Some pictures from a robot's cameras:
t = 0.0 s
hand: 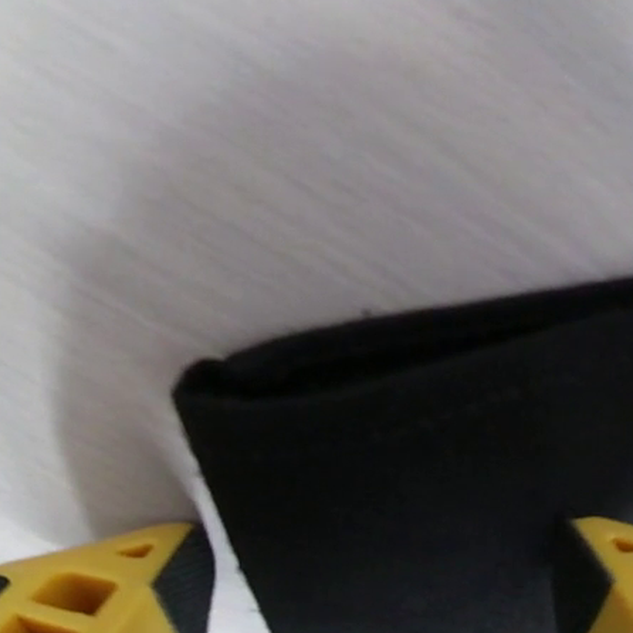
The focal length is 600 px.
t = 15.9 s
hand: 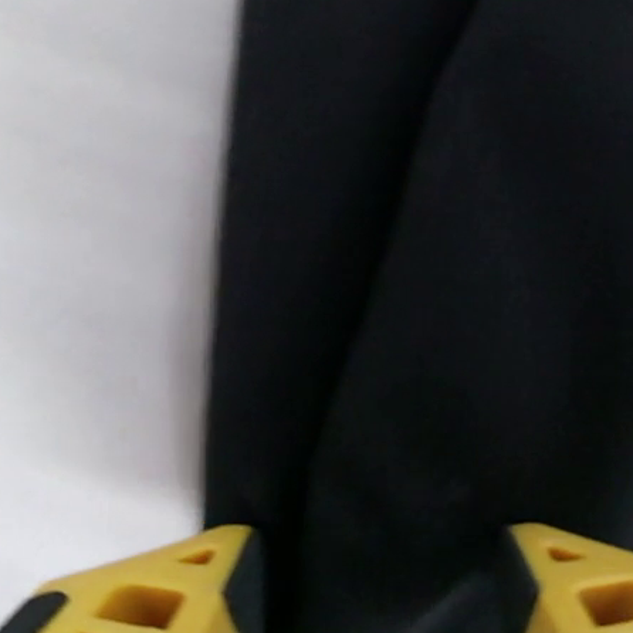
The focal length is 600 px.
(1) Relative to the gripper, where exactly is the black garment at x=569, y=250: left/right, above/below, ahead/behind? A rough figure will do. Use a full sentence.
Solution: The fingertips will meet the black garment at x=569, y=250 after a gripper-frame move of 3cm to the right, 5cm up and 2cm forward.
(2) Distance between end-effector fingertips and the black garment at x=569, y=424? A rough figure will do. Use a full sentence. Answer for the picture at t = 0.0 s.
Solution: The distance from the fingertips to the black garment at x=569, y=424 is 4cm.
